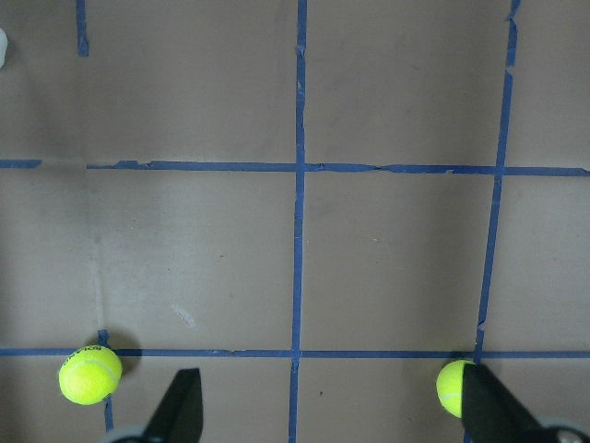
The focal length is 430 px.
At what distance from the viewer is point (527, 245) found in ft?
1.74

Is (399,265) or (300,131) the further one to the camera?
(399,265)

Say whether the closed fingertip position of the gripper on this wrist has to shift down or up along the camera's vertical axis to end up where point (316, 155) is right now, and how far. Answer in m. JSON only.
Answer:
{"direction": "up", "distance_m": 0.135}

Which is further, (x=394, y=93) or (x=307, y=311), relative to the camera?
(x=307, y=311)

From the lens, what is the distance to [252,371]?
0.56 meters

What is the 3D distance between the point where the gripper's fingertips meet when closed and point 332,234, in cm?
36.7

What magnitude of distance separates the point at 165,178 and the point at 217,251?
4.21 inches

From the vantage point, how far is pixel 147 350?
549 mm

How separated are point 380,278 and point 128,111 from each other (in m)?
0.36

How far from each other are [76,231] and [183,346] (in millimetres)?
195

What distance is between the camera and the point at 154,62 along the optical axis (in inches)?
18.90

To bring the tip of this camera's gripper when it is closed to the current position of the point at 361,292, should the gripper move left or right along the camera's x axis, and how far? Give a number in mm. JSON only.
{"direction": "right", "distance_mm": 67}

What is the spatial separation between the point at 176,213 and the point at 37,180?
6.60 inches

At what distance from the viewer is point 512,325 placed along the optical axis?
0.55 metres

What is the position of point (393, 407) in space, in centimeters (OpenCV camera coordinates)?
(12.5, 25.3, 57.2)

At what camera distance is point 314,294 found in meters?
0.54

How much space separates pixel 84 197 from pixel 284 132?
0.25 metres

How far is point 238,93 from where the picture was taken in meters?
0.49

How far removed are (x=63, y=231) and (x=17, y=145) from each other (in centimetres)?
11.2

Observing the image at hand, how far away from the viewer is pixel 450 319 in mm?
548

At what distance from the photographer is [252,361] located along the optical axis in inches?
21.85

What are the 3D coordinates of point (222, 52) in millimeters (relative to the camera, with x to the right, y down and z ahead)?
(-87, -187, 479)

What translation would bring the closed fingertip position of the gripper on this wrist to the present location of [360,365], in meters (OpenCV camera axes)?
(0.069, 0.133, 0.399)

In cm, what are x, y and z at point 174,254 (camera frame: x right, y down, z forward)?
(-15.5, 4.4, 52.5)
